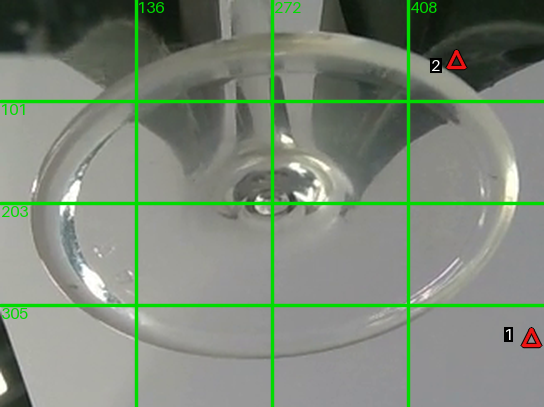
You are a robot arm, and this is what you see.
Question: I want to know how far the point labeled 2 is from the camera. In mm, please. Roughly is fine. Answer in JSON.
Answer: {"answer_mm": 79}

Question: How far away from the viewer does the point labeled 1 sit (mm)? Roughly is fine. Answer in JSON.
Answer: {"answer_mm": 607}

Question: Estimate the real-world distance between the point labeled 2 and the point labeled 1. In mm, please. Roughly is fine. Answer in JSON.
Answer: {"answer_mm": 590}

